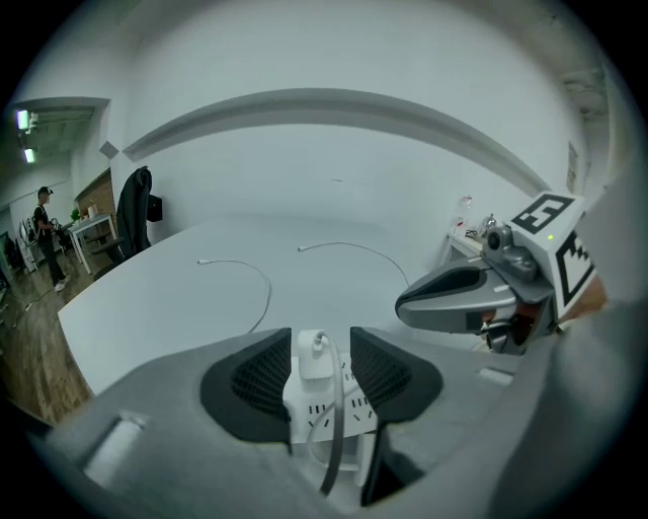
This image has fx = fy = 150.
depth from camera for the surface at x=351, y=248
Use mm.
Maybe 539mm.
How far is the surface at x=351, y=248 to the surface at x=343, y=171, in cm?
roughly 61.6cm
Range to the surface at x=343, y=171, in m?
Maybe 0.888m.
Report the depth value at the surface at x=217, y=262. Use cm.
38.8cm, roughly.
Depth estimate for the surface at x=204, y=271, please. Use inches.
Roughly 13.5in.
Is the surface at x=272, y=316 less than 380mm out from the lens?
Yes
